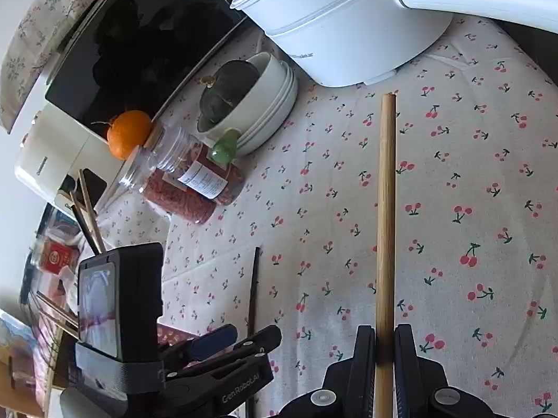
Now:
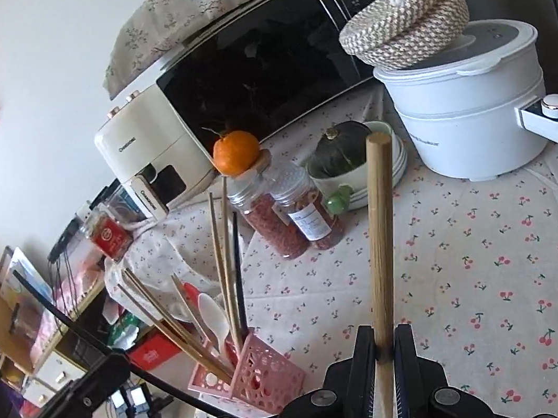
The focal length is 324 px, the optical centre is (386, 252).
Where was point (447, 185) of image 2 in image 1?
[341, 96]
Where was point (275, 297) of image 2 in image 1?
[193, 268]
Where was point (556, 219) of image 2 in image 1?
[469, 103]
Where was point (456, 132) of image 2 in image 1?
[325, 34]
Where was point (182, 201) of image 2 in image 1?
[107, 199]
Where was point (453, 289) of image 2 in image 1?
[351, 215]
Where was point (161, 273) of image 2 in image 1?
hidden
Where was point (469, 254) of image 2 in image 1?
[366, 168]
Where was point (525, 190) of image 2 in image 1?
[428, 78]
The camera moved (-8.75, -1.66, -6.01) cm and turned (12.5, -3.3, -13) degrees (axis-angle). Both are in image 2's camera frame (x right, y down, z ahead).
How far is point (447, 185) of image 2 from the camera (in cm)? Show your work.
Same point in image 1: (341, 96)
Lens distortion: too large to triangulate
Depth by eye ≈ 46.4 cm
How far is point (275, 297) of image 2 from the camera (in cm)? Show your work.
Same point in image 1: (193, 268)
Lens distortion: too large to triangulate
Depth by eye ≈ 45.8 cm
